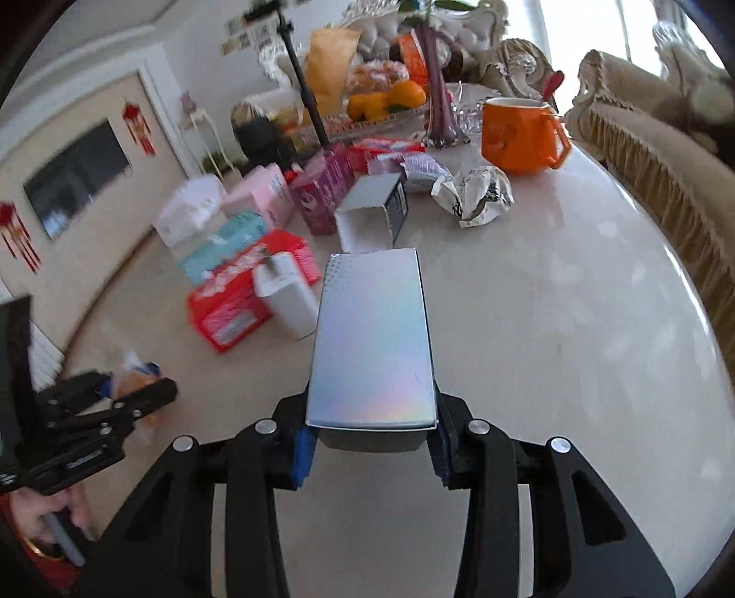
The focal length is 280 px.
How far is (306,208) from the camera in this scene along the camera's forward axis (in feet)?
0.80

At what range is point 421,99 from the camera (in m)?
0.42

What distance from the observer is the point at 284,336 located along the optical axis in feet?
0.62

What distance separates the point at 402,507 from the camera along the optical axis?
0.10 meters

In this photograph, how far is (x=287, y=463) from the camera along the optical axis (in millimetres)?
63

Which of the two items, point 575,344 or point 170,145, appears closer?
point 575,344

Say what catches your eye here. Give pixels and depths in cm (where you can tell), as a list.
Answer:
- silver holographic box [371,340]: 9.6 cm
- sofa [653,152]
- open grey box [371,212]: 19.9 cm
- orange mug [519,135]: 21.9 cm
- crumpled wrapper [473,196]: 19.4 cm
- table [551,322]: 14.0 cm

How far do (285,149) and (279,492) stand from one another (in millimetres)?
563

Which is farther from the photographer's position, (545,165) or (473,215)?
(545,165)

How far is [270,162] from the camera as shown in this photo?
19.08 inches

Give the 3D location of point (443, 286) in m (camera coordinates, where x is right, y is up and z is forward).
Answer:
(0.046, 0.010, 0.180)

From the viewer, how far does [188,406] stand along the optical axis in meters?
0.16

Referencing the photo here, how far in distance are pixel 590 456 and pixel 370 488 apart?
0.346ft

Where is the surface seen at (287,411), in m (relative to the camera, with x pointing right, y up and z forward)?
(-0.028, -0.036, 0.084)

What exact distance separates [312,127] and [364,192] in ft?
1.53

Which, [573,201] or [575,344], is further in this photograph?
[573,201]

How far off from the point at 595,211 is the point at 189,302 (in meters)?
0.36

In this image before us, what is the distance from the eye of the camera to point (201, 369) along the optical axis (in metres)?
0.19
